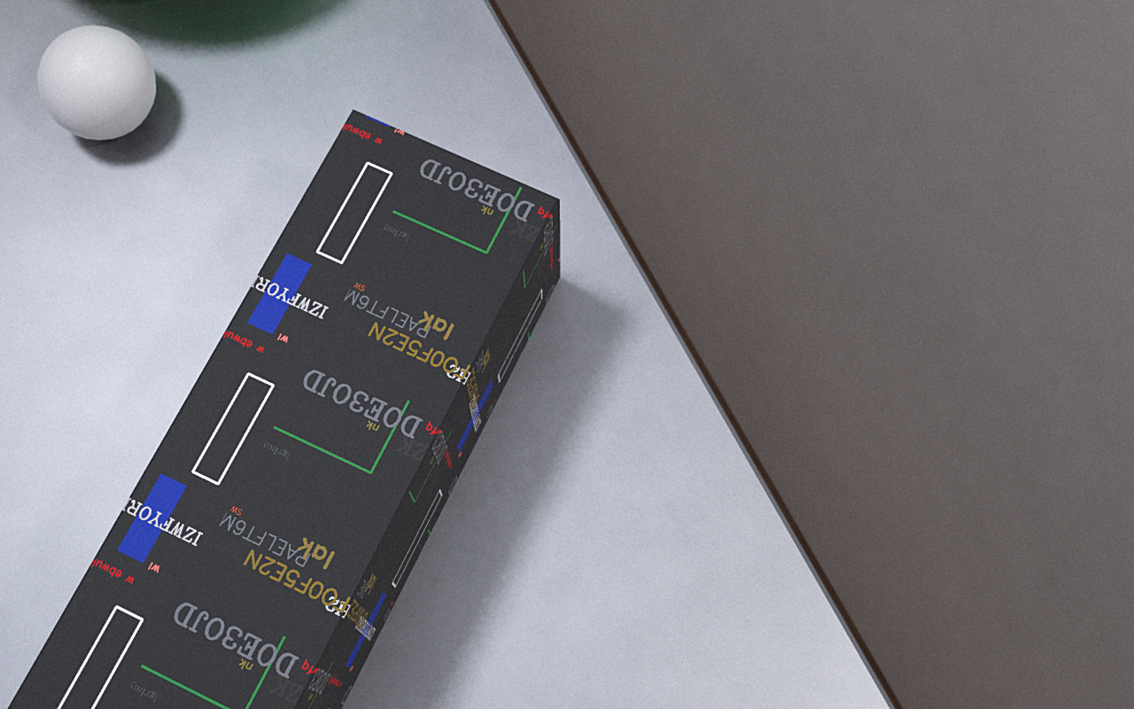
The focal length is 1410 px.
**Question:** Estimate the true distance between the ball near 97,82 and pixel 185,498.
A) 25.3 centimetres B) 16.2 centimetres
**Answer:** B

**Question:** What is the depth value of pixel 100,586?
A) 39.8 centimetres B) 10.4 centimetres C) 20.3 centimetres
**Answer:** A

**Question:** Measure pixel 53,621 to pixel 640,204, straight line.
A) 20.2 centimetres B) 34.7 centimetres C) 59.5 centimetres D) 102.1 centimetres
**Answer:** D

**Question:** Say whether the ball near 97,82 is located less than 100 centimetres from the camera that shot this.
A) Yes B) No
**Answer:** A

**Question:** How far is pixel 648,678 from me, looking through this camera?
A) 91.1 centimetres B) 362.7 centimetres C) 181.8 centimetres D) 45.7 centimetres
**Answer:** D

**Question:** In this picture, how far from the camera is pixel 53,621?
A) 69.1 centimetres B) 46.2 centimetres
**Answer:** B

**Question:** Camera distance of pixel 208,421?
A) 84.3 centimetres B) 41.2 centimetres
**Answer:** B

